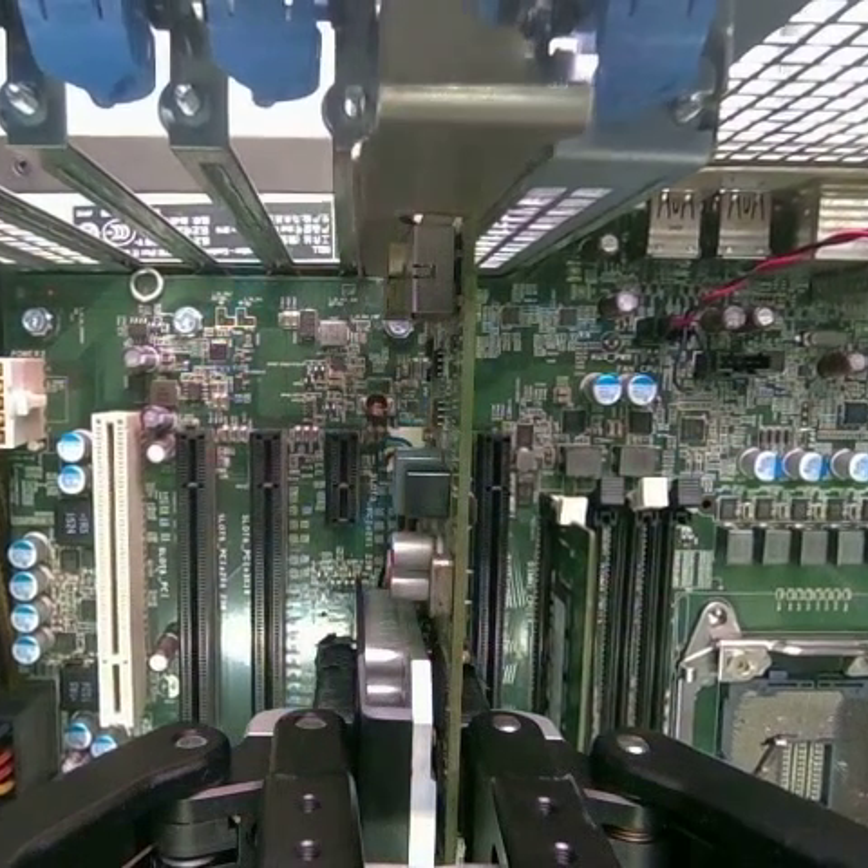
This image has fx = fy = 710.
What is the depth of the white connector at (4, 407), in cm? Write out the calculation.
True span: about 2.3 cm
Opposite edges: (4, 357), (4, 449)
Span in the image = 449 - 357 = 92 px
Depth = focal length * true span / span in the image = 710 * 2.3 / 92 = 17.7 cm
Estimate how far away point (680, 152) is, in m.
0.088
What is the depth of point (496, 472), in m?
0.193
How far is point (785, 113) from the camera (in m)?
0.124
